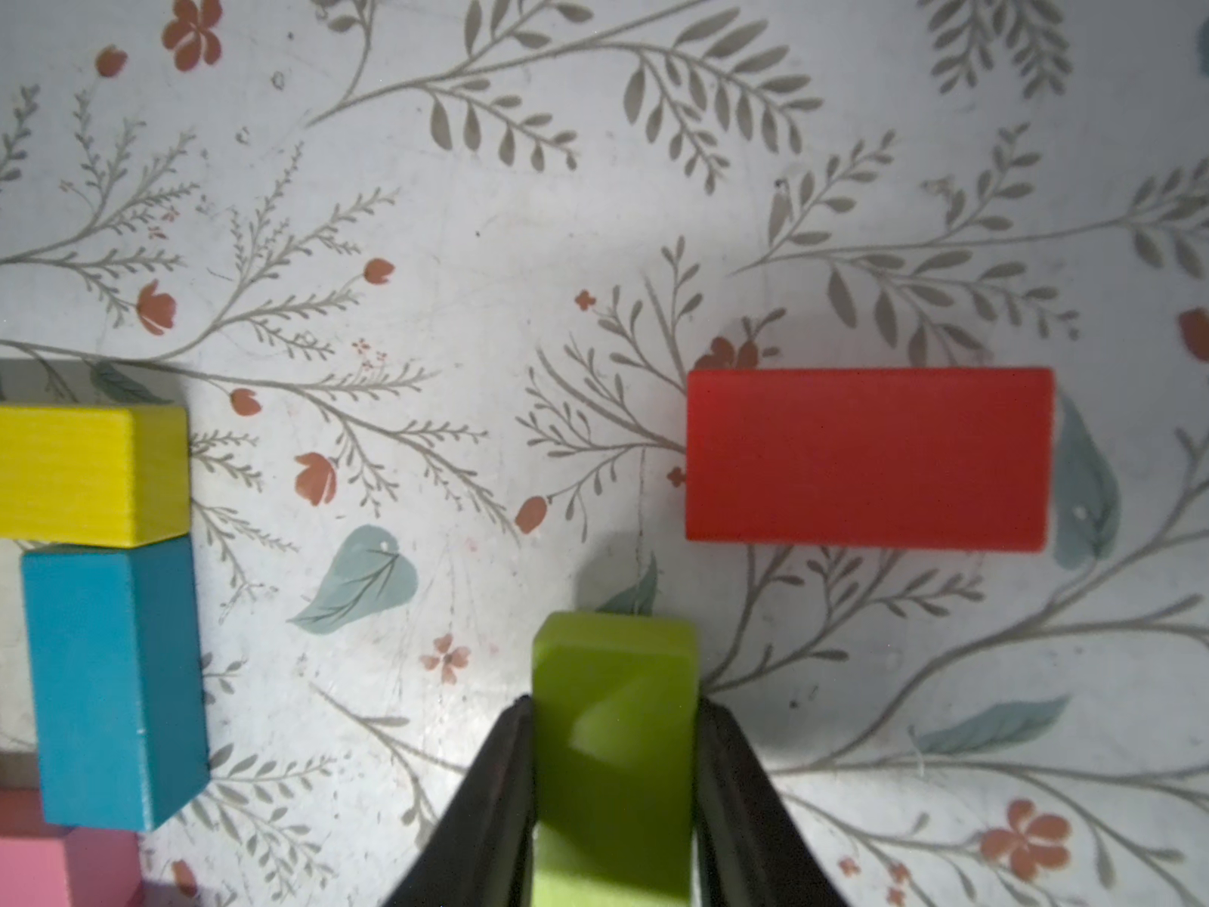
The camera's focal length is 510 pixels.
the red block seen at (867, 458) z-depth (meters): 0.087
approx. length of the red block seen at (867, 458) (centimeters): 6.0
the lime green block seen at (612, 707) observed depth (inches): 3.5
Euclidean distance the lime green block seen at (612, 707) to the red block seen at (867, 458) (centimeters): 6.0
